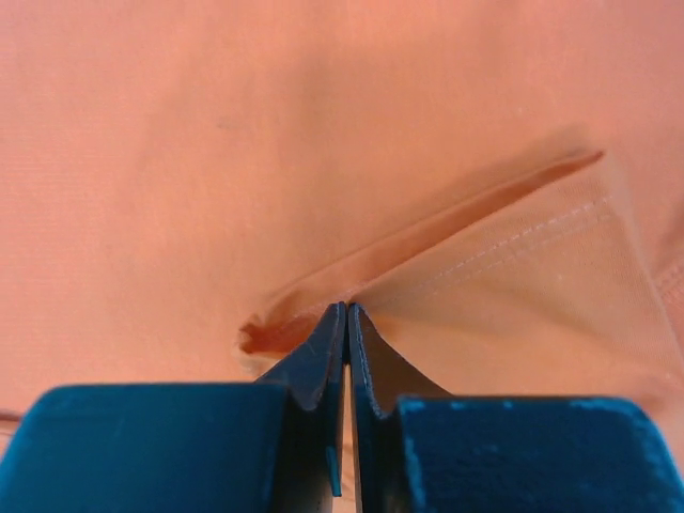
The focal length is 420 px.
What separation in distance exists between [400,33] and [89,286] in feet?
0.551

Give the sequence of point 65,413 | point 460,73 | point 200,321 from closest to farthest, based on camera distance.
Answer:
point 65,413 < point 460,73 < point 200,321

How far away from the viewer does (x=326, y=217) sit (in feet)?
0.532

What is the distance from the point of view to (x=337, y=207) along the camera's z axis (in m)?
0.160

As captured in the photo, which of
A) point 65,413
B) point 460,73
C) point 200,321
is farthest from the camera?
point 200,321

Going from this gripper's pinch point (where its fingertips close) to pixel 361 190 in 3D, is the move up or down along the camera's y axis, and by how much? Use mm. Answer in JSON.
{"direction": "up", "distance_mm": 45}

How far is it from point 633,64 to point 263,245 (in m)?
0.142

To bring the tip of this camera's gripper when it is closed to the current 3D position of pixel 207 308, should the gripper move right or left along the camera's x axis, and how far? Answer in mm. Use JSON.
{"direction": "left", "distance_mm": 61}

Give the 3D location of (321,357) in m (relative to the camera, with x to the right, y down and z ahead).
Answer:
(-0.007, 0.021, 0.095)

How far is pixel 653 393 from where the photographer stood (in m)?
0.161

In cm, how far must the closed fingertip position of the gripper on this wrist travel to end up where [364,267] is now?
2.2

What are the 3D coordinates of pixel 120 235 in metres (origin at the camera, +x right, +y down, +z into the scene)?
(-0.098, -0.012, 0.178)

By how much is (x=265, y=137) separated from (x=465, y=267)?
0.088 metres

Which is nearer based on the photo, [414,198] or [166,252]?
[414,198]

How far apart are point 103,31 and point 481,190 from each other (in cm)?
14.8

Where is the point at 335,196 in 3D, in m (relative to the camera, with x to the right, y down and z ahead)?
(-0.006, -0.025, 0.159)

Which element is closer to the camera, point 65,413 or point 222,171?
point 65,413

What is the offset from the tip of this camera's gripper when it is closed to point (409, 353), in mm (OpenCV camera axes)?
(25, 19, 22)

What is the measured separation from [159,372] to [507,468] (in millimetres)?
201

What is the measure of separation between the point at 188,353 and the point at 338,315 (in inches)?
3.90

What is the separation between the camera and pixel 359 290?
0.164 metres

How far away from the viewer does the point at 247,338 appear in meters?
0.184

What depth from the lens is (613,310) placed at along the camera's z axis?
5.97 inches

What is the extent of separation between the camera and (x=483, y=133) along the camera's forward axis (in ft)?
0.472

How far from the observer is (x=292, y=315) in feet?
0.574

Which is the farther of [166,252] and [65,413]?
[166,252]

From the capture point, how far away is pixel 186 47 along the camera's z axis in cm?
14.8
